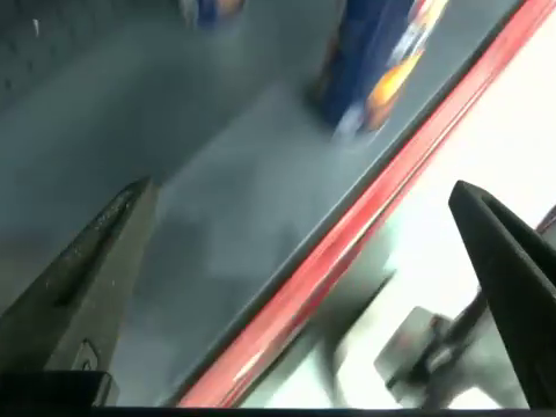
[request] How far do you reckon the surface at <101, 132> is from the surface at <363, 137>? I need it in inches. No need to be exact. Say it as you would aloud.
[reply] nine inches
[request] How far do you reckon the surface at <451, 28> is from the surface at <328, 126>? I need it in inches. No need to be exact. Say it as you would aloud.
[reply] seven inches
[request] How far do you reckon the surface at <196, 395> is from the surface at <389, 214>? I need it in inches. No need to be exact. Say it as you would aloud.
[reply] eight inches
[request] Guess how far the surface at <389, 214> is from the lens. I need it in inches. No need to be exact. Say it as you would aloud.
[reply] thirteen inches
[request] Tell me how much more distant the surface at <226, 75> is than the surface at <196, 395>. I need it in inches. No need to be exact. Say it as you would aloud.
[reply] three inches
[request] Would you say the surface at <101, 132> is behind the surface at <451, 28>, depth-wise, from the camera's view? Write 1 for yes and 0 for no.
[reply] 0
